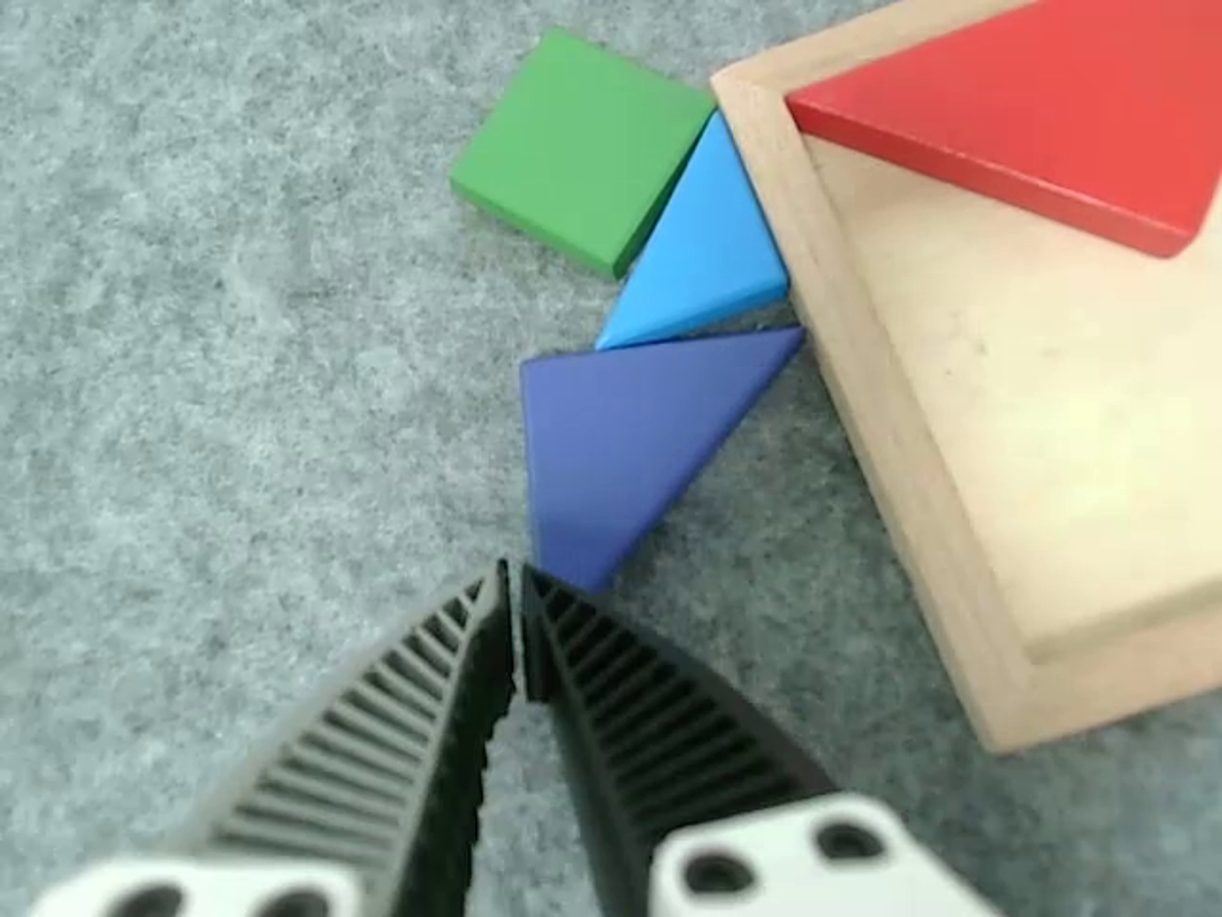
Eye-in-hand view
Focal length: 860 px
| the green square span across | 3 cm. |
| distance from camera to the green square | 15 cm. |
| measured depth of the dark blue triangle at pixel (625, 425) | 14 cm. |
